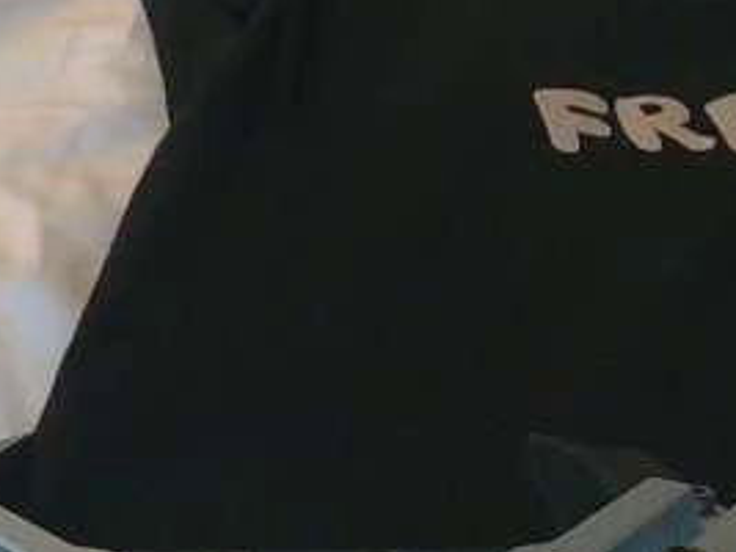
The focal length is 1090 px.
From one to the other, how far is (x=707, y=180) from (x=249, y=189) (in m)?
0.188

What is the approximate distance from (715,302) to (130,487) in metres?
0.217

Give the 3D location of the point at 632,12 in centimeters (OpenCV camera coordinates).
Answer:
(13.5, -13.7, 57.6)

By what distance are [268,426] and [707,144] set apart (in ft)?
0.832

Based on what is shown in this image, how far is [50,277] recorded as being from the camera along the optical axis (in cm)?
36.0

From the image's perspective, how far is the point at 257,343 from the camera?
342 mm

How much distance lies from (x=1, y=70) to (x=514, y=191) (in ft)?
0.750

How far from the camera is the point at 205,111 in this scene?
41.5cm

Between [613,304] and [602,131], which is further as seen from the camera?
[602,131]

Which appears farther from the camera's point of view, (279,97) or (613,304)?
(279,97)

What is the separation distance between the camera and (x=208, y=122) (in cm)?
41.3

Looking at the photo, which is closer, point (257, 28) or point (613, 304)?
point (613, 304)

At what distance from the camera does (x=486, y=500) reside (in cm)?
31.7

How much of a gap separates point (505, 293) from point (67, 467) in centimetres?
16.5

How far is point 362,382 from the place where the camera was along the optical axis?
340mm

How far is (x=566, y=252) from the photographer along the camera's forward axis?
40.8cm

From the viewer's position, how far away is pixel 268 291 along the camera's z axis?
14.20 inches

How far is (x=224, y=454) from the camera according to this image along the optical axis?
310 mm

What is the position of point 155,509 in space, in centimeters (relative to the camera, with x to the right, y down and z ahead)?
(-5.7, 6.3, 29.2)

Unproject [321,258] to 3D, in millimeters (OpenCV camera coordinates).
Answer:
(-17, -7, 381)

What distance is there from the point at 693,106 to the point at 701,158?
0.045m
